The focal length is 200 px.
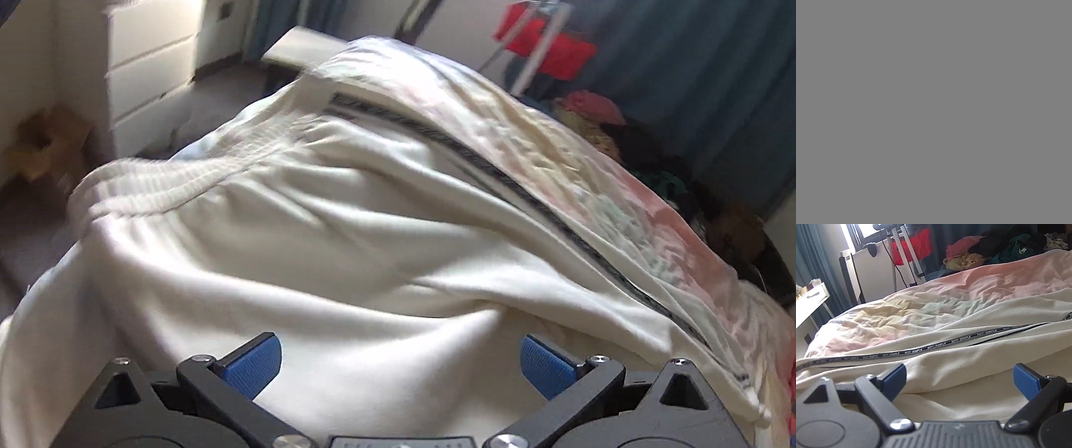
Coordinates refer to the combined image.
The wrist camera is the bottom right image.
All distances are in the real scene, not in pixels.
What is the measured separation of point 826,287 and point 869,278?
49.4 centimetres

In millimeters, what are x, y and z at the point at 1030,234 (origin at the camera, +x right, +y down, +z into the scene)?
(696, -746, 1212)

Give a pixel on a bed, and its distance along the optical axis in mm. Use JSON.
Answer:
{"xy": [984, 285], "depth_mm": 614}

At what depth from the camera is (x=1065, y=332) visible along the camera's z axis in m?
0.297

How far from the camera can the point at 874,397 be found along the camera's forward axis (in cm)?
7.9

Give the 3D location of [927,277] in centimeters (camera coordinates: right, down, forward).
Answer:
(-5.4, -44.5, 150.5)

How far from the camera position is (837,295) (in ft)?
6.140

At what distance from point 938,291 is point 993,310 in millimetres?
270

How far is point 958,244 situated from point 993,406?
4.617ft

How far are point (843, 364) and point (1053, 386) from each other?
46.7 cm

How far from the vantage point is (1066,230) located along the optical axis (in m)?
1.222

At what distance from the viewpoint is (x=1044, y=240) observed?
112.5 centimetres

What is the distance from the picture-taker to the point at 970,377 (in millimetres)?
333

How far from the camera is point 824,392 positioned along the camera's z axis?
0.083 meters

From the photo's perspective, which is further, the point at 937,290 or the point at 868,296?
the point at 868,296

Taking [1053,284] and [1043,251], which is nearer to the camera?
[1053,284]

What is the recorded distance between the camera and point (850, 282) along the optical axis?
1.135 metres

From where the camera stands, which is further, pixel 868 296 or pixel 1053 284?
pixel 868 296
